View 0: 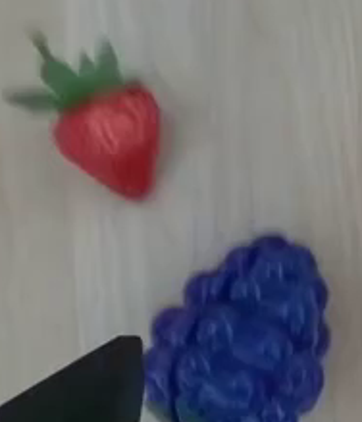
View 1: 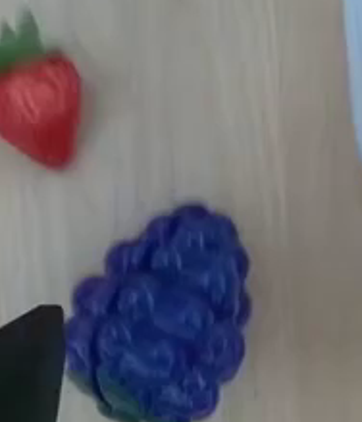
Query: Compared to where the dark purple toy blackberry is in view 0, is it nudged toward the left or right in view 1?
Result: Left.
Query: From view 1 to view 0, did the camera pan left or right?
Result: Left.
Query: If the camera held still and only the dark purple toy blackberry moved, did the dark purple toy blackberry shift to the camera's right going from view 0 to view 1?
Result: No.
